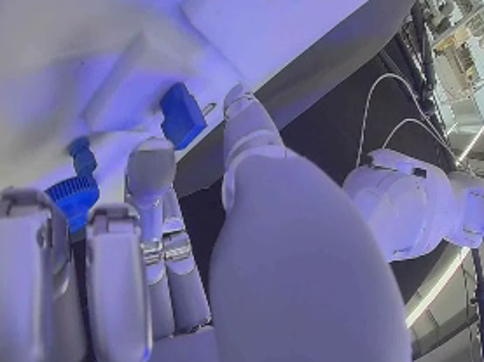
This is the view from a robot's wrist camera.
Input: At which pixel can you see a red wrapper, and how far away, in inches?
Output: not in this picture
Input: At which pixel can you see a small blue block, and how far away, in inches?
Output: x=182, y=111, 5 in
Input: The blue toothed wheel is how far from the camera? Report lengths in inches. A rough figure will do. Number only.
Output: 6
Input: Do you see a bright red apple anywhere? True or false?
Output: false
